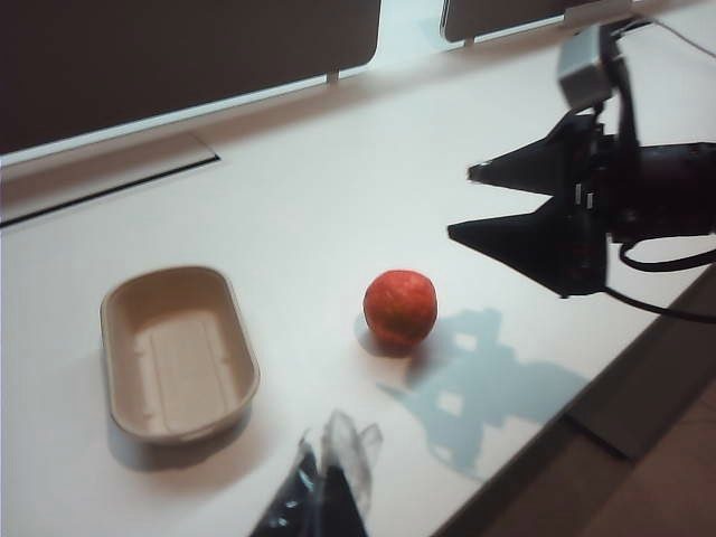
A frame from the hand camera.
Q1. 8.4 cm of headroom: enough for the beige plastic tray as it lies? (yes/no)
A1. yes

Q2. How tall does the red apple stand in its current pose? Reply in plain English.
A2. It's 7.4 cm tall.

